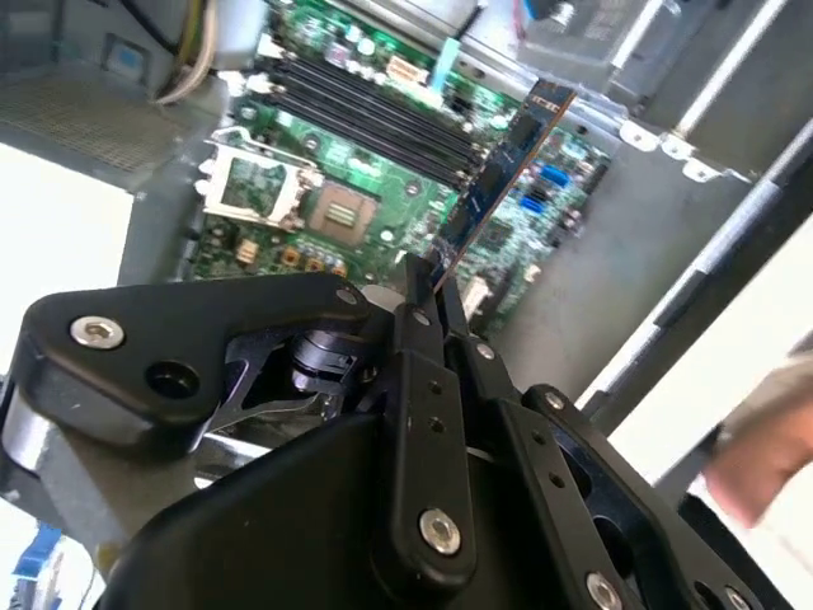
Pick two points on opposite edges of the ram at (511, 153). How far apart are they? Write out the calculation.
Actual size ≈ 6.4 cm
Opposite edges: (432, 274), (558, 84)
Size in pixels = √((558 − 432)² + (274 − 84)²) = 228 px
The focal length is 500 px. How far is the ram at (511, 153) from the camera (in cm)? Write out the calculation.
Depth = focal length × actual size / size in pixels = 500 × 6.4 / 228 = 14.0 cm
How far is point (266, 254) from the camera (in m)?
0.37
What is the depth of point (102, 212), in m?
0.20
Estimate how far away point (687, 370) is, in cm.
27.1
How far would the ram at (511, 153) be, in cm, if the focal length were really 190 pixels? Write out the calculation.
Depth = focal length × actual size / size in pixels = 190 × 6.4 / 228 = 5.3 cm
